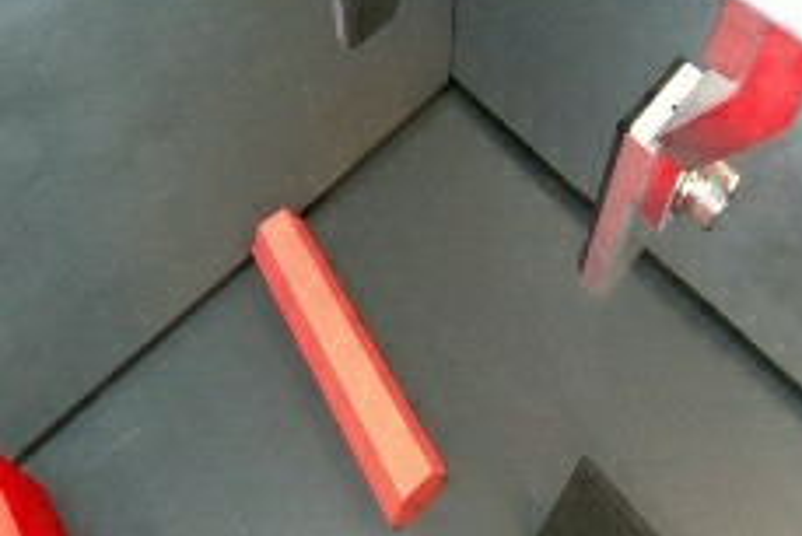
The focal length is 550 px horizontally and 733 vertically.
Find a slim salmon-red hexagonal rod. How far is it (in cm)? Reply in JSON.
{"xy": [393, 450], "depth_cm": 26.0}
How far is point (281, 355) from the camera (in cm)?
31.6
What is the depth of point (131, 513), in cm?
27.6
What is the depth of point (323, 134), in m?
0.360
